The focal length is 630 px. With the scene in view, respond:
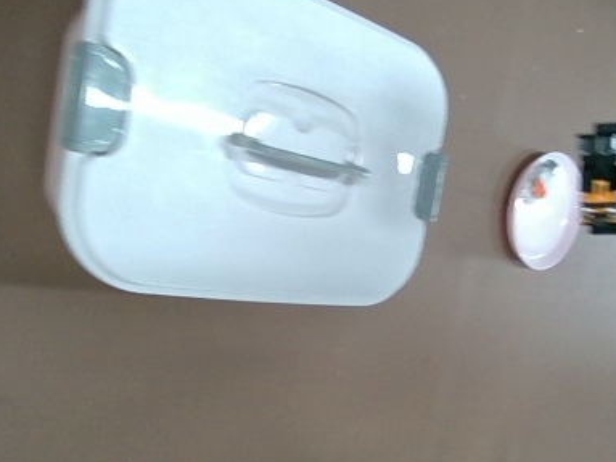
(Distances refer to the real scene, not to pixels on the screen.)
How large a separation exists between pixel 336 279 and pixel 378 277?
48mm

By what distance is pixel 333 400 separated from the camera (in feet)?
2.473

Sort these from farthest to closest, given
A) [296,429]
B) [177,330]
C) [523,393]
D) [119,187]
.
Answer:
[523,393]
[296,429]
[177,330]
[119,187]

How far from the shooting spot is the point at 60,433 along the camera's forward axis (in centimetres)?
56.3

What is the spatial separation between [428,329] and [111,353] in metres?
0.434

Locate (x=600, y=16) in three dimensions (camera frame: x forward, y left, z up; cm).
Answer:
(98.3, -46.9, 34.3)

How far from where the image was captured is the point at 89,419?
0.576 m

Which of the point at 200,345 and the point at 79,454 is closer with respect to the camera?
the point at 79,454

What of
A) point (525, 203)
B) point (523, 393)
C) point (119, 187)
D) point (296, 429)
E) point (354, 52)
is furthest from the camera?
point (523, 393)

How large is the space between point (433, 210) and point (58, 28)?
35.0cm

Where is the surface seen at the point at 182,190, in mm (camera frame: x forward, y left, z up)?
(436, 85, 27)

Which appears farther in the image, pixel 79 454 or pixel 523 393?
pixel 523 393

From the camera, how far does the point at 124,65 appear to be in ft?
1.317

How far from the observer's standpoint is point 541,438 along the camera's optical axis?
1066 millimetres

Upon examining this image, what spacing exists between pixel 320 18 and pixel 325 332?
374 millimetres

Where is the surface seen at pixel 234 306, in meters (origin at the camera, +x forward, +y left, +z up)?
(0.652, 0.076, -0.079)

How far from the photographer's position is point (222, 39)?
439 mm

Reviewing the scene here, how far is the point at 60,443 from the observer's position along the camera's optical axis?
1.851 feet

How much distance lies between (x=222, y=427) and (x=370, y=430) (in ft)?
0.749

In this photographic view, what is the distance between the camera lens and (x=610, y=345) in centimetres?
117.4

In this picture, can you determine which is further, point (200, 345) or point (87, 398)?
point (200, 345)

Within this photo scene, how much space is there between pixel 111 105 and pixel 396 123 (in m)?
0.245

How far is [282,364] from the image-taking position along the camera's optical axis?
2.290 feet
